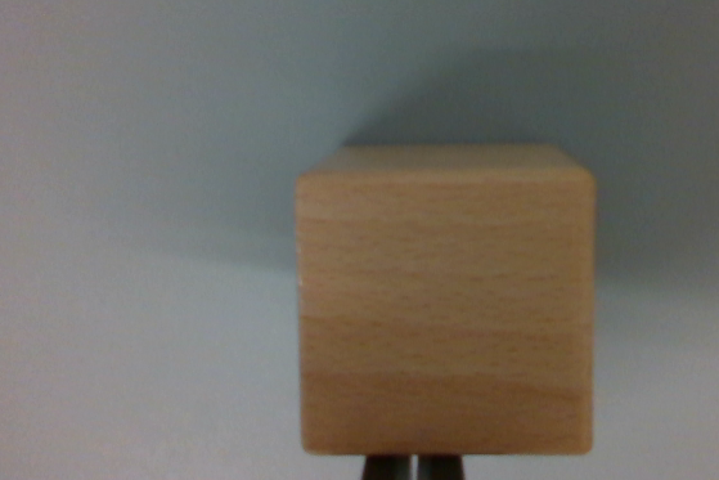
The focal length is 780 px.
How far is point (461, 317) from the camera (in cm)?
10.8
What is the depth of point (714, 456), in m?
0.160
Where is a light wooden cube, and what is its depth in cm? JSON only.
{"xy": [446, 255], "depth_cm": 10.8}
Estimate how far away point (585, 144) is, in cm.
15.3
